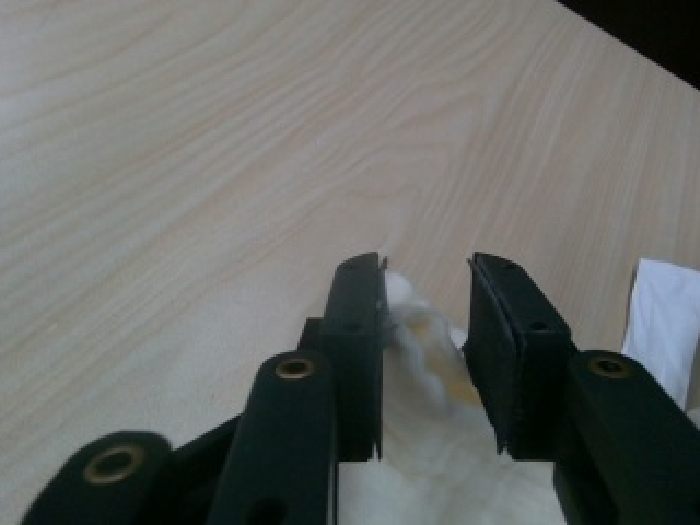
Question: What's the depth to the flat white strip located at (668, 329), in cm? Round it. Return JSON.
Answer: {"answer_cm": 20}

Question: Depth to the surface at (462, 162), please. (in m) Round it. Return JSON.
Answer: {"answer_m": 0.23}

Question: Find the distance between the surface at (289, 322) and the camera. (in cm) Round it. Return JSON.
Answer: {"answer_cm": 16}

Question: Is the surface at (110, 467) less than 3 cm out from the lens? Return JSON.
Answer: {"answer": false}

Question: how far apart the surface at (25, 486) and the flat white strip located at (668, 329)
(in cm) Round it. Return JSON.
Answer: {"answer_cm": 24}

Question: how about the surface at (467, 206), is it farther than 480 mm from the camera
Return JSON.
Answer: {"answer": false}

